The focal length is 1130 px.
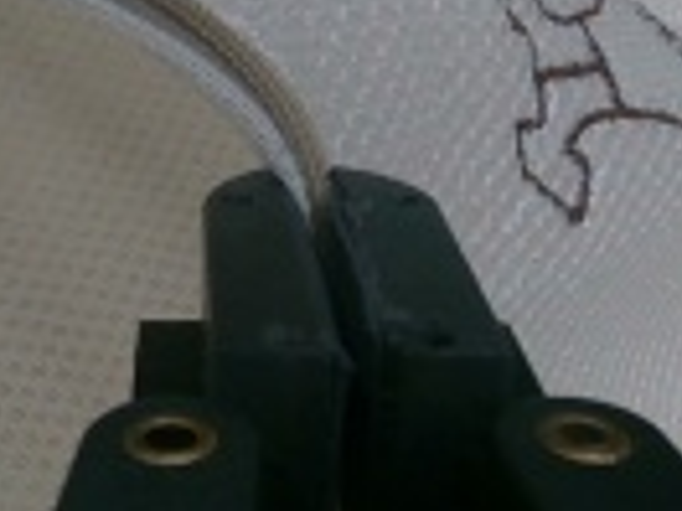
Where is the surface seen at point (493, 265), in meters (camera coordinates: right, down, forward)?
(0.028, 0.002, 0.216)

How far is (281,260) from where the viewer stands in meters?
0.092

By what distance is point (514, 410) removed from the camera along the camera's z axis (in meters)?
0.077

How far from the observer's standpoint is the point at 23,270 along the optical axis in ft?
0.674

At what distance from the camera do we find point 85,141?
0.217 meters

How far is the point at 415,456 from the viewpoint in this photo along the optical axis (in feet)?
0.264

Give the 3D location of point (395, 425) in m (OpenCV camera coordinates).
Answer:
(0.003, 0.012, 0.080)

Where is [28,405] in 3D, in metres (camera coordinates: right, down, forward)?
(-0.056, 0.027, 0.196)

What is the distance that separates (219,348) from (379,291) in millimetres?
14

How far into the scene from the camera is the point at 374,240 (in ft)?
0.312

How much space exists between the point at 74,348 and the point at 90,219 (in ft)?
0.085

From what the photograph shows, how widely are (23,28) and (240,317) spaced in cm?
15.2

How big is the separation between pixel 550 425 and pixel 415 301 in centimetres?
1.5

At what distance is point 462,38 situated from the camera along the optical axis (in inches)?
8.41

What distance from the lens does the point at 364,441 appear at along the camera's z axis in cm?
8.2

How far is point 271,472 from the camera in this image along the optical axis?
0.265 feet

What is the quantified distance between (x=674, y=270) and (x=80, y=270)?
122 millimetres

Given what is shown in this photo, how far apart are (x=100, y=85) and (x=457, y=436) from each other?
15.3 centimetres
